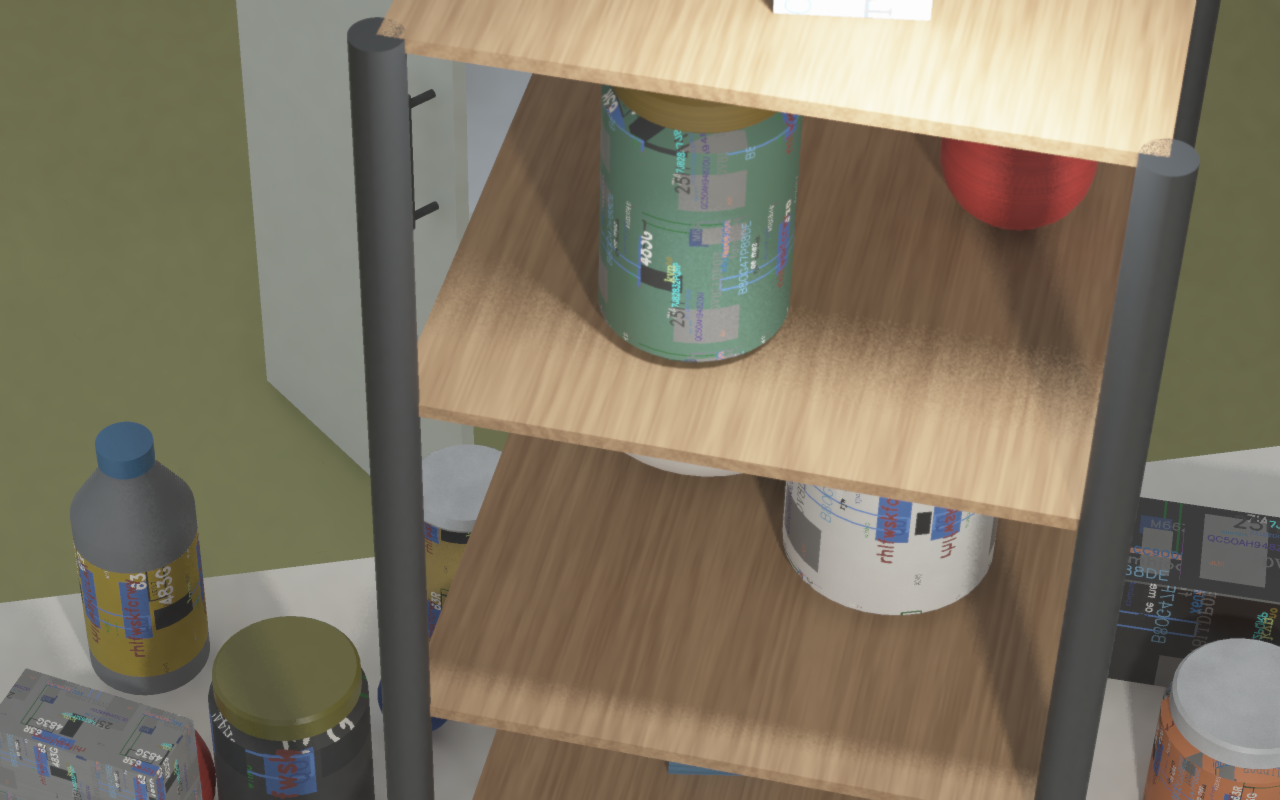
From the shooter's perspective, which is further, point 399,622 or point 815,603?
point 815,603

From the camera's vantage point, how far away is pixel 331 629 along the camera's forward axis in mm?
1582

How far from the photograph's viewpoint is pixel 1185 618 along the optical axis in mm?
1699

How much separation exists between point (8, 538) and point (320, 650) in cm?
158.1

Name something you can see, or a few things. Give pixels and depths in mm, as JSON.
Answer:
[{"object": "bottle", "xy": [139, 567], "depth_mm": 1652}]

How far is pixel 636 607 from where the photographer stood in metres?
1.31

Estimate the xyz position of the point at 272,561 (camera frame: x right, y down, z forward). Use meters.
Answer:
(-0.358, 0.157, 3.068)

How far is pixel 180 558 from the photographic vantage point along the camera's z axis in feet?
5.46

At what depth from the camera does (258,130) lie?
118.64 inches

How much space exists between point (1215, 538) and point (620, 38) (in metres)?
0.76

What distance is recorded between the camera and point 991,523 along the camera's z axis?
1300 mm

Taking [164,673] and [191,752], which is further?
[164,673]

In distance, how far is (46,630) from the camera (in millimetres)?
1753

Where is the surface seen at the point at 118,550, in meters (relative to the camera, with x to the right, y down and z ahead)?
(-0.272, 0.078, 1.644)

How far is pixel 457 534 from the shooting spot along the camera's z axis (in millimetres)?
1652

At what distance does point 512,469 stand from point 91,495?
0.36 metres

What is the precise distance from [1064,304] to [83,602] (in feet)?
2.26
